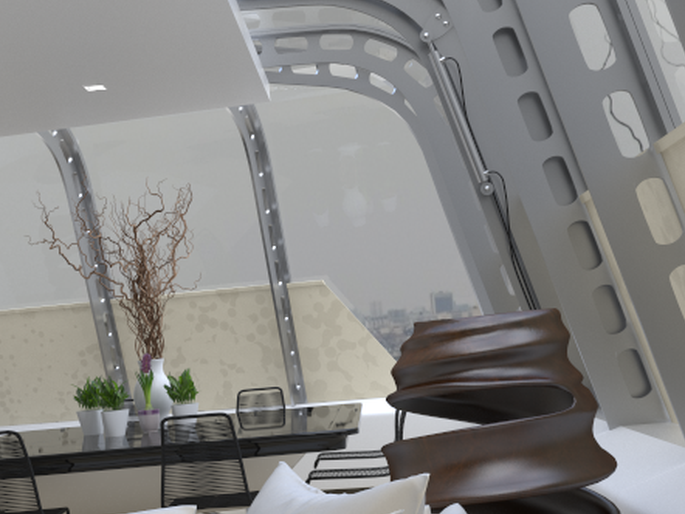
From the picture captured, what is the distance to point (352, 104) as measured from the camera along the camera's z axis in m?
10.6

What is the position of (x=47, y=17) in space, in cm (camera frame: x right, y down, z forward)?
(-144, -116, 688)

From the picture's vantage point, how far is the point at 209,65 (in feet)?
27.2

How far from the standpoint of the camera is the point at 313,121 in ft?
35.3

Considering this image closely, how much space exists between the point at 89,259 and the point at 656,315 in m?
7.64

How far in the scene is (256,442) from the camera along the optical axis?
22.5 ft

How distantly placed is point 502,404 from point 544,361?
45cm

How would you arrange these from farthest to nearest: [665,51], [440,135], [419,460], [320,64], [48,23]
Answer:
[320,64] → [440,135] → [48,23] → [665,51] → [419,460]

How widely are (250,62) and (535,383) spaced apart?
5.14m

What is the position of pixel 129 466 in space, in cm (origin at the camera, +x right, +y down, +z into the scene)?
(-108, 106, 693)

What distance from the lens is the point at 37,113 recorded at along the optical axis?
938cm

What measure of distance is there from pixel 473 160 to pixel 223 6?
1526 millimetres

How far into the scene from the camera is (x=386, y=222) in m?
10.9

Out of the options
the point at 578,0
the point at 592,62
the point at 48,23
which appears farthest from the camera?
the point at 48,23

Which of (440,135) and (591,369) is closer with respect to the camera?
(591,369)

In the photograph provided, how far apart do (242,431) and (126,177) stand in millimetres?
4305

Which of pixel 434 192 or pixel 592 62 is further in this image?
pixel 434 192

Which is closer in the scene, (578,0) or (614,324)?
(578,0)

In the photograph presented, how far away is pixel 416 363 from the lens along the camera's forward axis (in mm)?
3578

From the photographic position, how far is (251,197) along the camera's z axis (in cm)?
1109

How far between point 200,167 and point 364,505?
9185 millimetres

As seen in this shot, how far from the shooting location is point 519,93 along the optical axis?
234 inches

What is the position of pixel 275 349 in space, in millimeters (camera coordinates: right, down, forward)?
(-553, 760, 11289)
